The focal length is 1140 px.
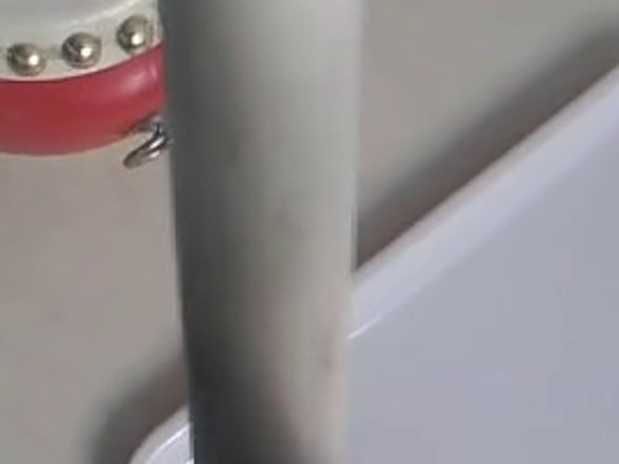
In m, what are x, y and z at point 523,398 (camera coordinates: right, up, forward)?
(0.072, -0.056, 0.385)

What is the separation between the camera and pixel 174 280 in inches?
14.60

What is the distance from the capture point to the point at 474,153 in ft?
1.30

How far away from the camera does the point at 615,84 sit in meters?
0.40

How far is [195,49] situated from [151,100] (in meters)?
0.23

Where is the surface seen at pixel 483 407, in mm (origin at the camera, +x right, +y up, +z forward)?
(58, -59, 383)

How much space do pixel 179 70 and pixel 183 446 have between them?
288mm

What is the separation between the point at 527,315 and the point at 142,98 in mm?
160

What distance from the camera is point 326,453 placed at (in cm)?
10.2

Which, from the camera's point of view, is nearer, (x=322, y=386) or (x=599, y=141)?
(x=322, y=386)

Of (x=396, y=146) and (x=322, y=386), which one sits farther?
(x=396, y=146)

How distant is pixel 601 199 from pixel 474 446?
9.6cm

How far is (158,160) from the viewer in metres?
0.38

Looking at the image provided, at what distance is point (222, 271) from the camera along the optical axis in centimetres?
8.9

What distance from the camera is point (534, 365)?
1.272 ft

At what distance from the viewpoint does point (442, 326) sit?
38.4 centimetres

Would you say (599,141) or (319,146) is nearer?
(319,146)

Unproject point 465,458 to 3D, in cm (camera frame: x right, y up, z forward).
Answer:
(5.2, -7.5, 37.9)

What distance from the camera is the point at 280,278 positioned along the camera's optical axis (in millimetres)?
89
